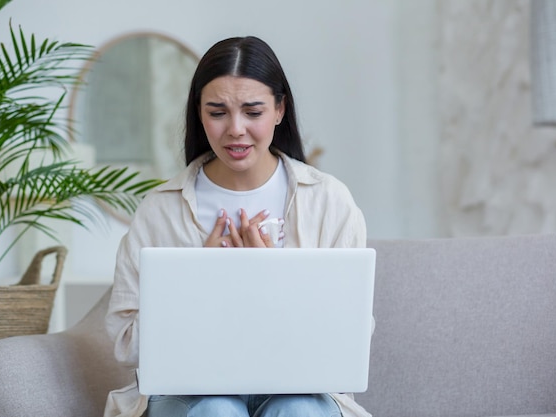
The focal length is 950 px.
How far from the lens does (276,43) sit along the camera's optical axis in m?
4.26

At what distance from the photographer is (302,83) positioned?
4270 mm

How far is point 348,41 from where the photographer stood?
14.1ft

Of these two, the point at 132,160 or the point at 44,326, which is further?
the point at 132,160

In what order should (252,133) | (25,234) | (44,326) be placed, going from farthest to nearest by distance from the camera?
(25,234), (44,326), (252,133)

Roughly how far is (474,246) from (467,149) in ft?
6.05

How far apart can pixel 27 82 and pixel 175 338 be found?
4.19 ft

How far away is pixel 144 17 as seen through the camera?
13.7 ft

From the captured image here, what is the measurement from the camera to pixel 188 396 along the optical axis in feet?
5.59

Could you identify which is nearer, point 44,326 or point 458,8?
point 44,326

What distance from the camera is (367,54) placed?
170 inches

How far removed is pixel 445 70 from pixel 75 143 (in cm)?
162

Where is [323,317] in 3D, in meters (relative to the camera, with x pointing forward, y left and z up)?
(1.54, -0.07, -0.18)

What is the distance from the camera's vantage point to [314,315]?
153 cm

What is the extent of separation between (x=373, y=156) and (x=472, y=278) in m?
2.17

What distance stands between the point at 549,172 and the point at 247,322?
2.25 metres

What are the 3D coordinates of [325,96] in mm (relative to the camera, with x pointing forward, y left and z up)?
(4294, -214, 505)

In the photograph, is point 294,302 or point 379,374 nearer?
point 294,302

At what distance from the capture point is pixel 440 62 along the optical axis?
423cm

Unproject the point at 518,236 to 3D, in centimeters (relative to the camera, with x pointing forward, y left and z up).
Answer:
(227, -57, -7)

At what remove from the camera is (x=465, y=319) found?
7.18 ft

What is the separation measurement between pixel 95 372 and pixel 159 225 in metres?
0.40

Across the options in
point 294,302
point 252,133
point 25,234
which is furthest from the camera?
point 25,234
